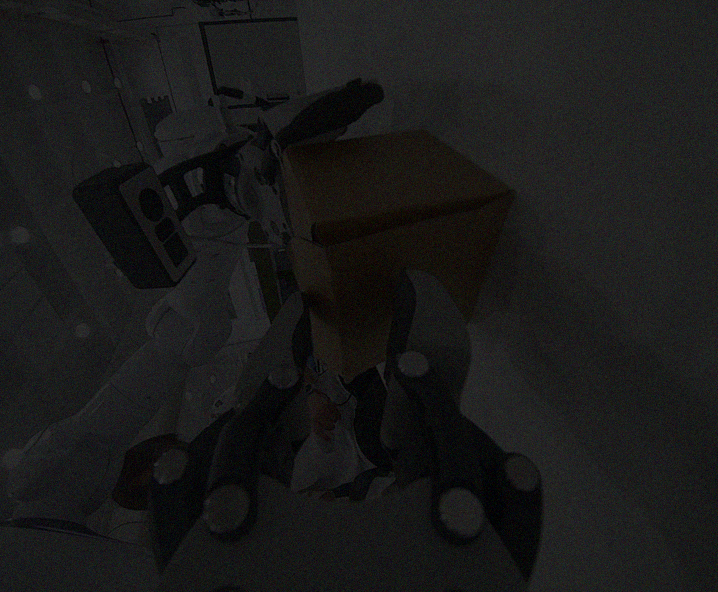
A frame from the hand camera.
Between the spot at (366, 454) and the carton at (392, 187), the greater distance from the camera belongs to the spot at (366, 454).
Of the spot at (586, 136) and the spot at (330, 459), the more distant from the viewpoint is the spot at (330, 459).
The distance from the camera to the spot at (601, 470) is 11 cm.
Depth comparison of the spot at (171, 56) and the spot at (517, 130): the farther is the spot at (171, 56).
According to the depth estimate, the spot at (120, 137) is 535 cm from the camera.
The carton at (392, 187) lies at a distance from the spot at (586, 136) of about 6 cm.
